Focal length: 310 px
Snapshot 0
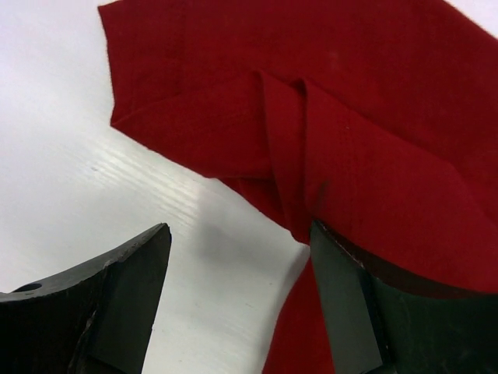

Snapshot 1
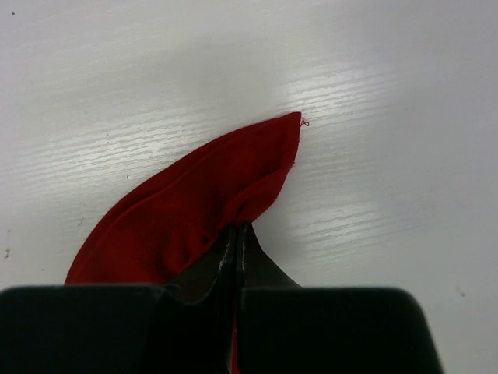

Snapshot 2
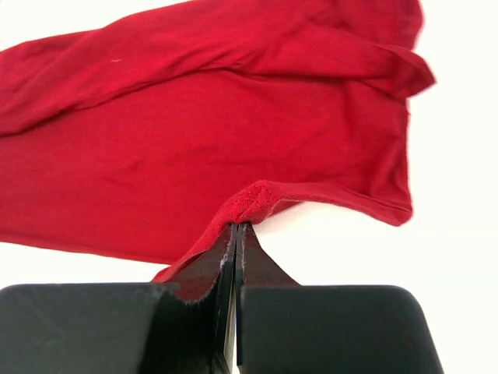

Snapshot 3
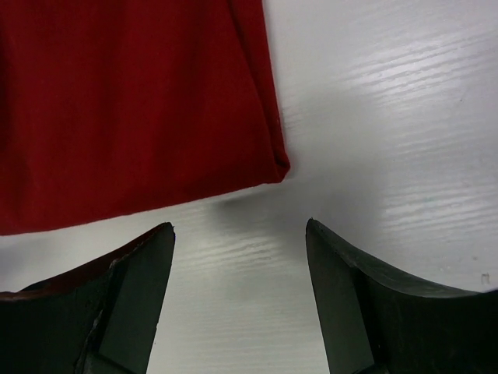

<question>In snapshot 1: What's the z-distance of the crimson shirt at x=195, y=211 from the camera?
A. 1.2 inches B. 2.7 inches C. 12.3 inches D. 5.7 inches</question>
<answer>D</answer>
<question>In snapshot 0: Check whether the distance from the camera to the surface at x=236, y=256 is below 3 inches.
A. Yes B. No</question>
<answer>B</answer>
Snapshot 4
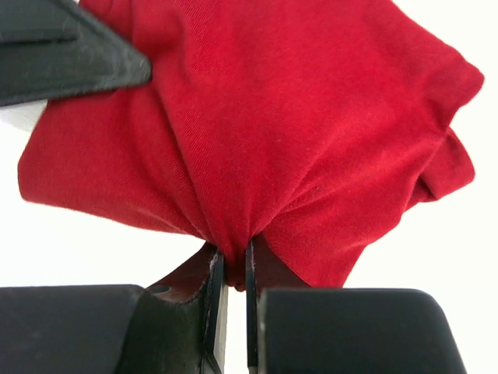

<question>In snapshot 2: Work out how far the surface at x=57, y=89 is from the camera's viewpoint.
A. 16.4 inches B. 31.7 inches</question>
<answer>A</answer>
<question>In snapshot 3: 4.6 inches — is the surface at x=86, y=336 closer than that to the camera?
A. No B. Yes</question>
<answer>B</answer>
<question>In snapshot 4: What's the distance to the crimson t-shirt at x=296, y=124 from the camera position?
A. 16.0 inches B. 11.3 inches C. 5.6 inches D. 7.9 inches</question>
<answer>C</answer>
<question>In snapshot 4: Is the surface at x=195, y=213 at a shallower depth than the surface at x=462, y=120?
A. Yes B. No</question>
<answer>A</answer>
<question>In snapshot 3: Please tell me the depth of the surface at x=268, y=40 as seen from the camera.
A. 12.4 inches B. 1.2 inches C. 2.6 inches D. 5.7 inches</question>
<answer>D</answer>
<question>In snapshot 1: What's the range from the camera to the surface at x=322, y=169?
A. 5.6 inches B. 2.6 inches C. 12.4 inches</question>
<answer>A</answer>
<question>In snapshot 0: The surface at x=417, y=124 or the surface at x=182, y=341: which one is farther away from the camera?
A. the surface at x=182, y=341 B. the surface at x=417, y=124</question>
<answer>A</answer>
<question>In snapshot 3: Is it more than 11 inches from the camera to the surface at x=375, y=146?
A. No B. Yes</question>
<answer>A</answer>
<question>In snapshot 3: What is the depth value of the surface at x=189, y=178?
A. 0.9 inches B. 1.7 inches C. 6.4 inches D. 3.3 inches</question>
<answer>C</answer>
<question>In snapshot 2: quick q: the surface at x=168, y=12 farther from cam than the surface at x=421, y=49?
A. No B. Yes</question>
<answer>B</answer>
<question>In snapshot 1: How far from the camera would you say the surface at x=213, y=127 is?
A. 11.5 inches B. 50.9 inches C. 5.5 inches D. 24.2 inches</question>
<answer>C</answer>
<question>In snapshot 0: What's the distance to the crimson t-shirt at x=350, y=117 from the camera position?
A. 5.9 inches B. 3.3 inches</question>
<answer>A</answer>
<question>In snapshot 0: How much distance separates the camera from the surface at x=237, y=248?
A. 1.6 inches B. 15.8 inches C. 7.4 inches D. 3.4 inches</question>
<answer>C</answer>
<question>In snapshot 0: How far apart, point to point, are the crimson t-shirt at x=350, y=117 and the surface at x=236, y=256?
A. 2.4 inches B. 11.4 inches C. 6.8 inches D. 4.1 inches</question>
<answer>D</answer>
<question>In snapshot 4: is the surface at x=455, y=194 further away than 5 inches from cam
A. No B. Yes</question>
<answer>B</answer>
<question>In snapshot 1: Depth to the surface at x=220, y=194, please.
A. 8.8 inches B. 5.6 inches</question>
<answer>B</answer>
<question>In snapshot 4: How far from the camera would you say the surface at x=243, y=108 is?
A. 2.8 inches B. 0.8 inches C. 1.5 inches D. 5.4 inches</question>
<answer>D</answer>
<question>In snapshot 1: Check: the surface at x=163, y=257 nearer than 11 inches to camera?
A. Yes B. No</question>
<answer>A</answer>
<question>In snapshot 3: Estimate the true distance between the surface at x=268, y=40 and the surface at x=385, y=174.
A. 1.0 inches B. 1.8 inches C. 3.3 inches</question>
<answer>C</answer>
